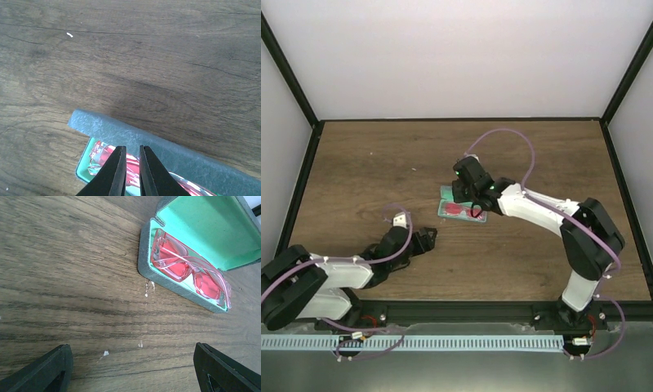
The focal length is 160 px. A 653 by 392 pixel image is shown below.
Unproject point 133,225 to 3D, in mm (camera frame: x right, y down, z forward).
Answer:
(1, -76, 173)

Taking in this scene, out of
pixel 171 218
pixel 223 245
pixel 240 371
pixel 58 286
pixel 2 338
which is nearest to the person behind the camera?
pixel 240 371

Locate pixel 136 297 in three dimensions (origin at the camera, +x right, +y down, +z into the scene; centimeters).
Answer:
(0.4, 0.2, 14.8)

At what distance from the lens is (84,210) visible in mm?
137

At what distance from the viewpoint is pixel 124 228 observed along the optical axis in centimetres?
16.3

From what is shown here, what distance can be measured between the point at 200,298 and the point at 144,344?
0.315 feet

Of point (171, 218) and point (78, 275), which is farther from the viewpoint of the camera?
point (171, 218)

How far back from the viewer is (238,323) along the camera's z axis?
28.6 cm

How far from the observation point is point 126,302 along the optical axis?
13.9cm

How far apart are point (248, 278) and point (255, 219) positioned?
0.296m

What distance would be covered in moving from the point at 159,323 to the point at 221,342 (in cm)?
12.8

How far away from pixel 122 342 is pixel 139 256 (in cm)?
8.5

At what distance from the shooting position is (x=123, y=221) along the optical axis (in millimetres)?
164

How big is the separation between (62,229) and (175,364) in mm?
156

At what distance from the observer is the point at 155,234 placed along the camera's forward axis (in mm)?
166

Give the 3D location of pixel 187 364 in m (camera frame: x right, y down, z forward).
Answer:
(0.059, 0.073, 0.169)

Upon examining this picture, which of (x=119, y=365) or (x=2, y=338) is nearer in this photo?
(x=2, y=338)

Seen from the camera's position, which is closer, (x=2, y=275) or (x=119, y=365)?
(x=2, y=275)

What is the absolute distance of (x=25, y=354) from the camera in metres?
0.086

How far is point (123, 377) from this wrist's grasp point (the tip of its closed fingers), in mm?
37

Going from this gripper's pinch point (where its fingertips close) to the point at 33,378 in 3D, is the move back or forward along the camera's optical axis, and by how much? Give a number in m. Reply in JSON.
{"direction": "back", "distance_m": 0.035}

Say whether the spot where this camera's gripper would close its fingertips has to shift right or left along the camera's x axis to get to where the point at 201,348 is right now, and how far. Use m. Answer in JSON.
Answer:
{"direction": "right", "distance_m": 0.037}

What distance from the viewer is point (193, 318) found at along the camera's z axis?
198 mm

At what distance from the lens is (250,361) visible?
275 millimetres

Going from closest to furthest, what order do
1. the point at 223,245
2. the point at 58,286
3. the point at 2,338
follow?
the point at 2,338
the point at 58,286
the point at 223,245

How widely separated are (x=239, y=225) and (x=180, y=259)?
74 millimetres

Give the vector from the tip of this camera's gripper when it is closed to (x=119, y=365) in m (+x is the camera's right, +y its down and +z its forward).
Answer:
(-0.010, 0.018, 0.025)
